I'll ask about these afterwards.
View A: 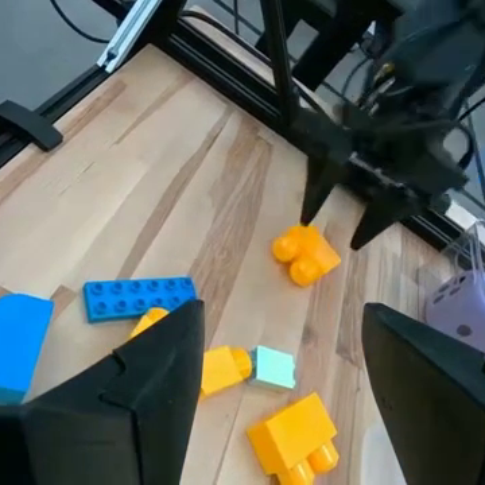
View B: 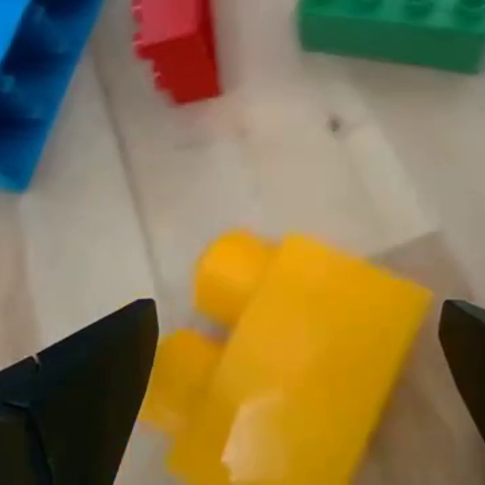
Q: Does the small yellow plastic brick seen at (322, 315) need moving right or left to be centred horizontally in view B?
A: left
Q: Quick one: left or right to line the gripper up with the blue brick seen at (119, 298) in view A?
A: left
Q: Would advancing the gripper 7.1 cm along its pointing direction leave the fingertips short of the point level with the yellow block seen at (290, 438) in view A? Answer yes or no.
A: yes
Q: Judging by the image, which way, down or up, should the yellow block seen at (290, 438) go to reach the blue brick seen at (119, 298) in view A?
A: up
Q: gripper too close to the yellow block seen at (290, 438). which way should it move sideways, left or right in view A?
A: left
